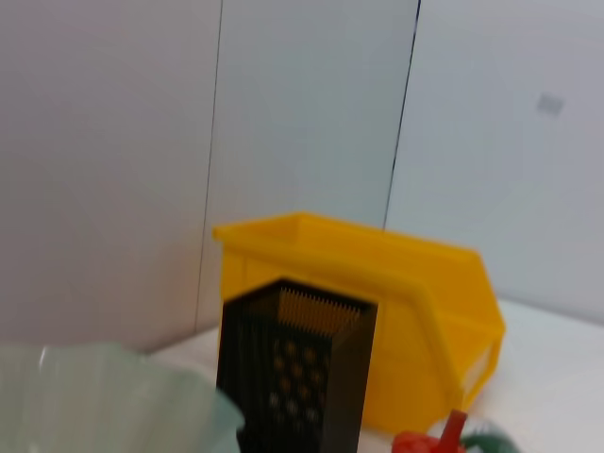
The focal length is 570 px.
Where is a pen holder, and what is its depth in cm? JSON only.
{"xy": [297, 377], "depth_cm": 31.7}
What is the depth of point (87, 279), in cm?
44.0
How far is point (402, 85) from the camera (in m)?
0.832
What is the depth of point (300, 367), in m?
0.315
